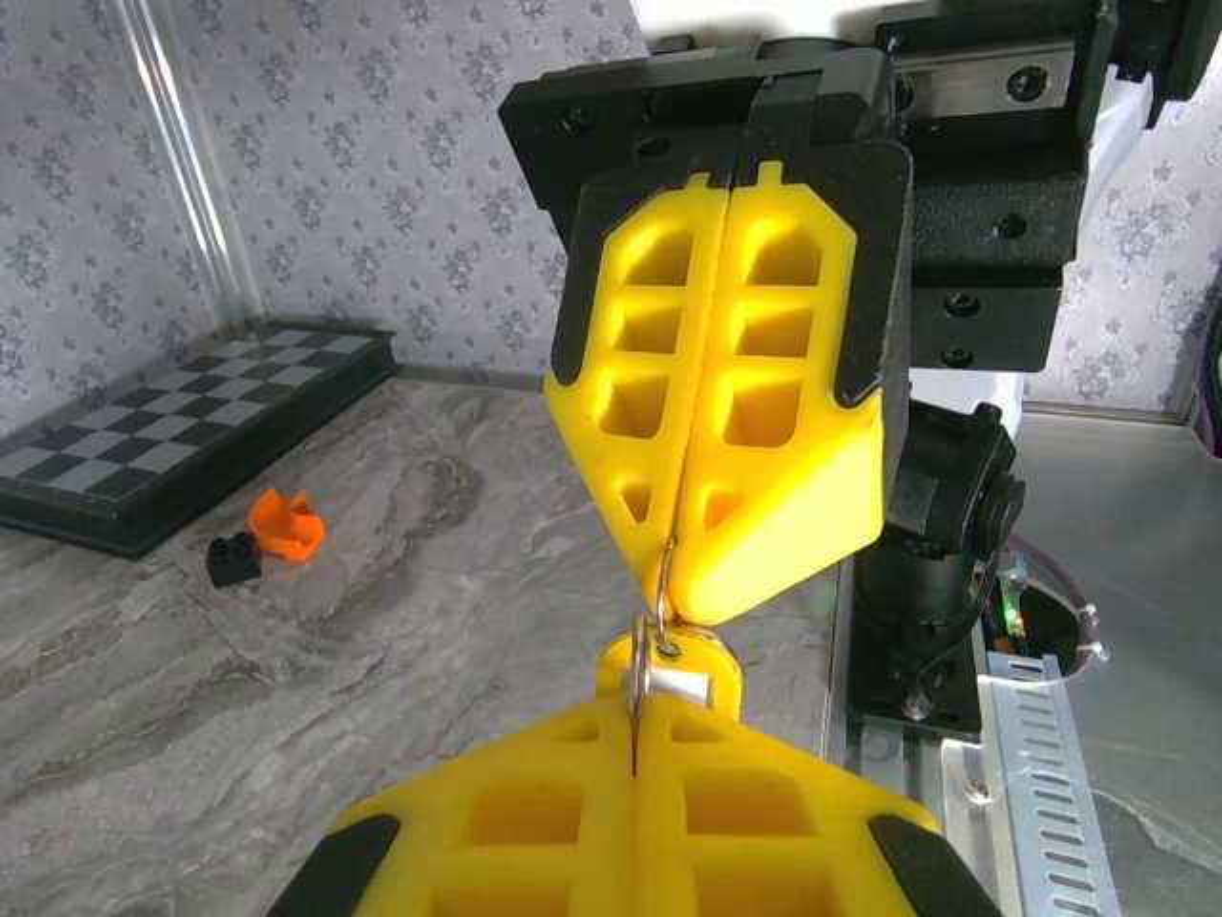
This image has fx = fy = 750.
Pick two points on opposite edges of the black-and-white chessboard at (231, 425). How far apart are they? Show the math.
Actual span ≈ 36.0 cm
Opposite edges: (20, 528), (389, 349)
Span in pixels = √((389 - 20)² + (528 - 349)²) = 410 px
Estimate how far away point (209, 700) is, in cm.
44.4
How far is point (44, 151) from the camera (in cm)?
69.4
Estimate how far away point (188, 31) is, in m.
0.758
